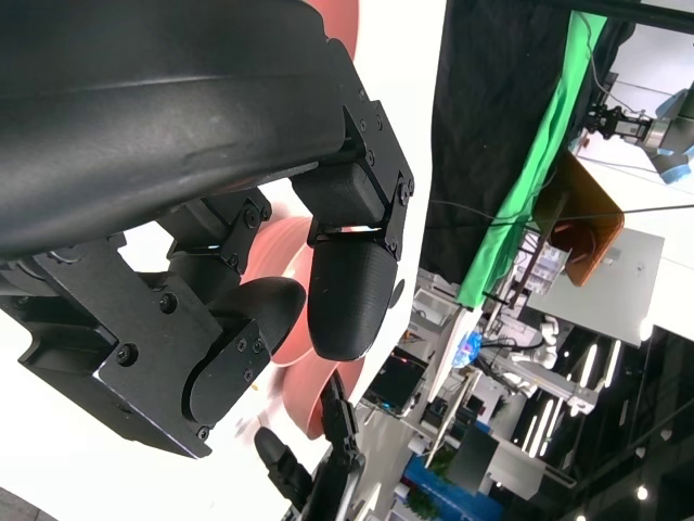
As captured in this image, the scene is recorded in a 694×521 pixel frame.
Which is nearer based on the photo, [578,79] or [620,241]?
[578,79]

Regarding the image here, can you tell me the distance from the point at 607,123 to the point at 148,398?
1383mm

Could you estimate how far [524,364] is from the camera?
286.0cm

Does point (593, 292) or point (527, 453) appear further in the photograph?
point (527, 453)

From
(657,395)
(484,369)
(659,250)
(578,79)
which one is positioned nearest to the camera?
(578,79)

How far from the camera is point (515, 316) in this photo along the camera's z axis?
3456 millimetres

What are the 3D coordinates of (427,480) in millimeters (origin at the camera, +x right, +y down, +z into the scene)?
(697, 2044, 3981)

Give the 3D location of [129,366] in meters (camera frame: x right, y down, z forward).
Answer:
(-0.038, 0.018, 0.072)

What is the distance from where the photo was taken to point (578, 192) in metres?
1.17

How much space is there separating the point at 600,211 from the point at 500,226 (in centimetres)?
32.3

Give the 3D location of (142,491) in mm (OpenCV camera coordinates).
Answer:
(-155, 170, 314)

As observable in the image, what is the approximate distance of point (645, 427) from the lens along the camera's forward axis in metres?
3.55

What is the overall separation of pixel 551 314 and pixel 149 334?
1592mm

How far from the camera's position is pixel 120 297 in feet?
0.23

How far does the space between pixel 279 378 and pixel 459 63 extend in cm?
66.4

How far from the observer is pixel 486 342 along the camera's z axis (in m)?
2.98

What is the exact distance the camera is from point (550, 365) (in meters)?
2.80

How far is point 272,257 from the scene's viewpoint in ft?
0.98

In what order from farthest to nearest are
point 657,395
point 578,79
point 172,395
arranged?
1. point 657,395
2. point 578,79
3. point 172,395

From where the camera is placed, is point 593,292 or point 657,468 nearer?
point 593,292

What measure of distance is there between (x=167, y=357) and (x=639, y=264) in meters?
2.04

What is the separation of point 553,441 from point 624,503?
860 millimetres

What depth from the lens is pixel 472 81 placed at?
81.4cm
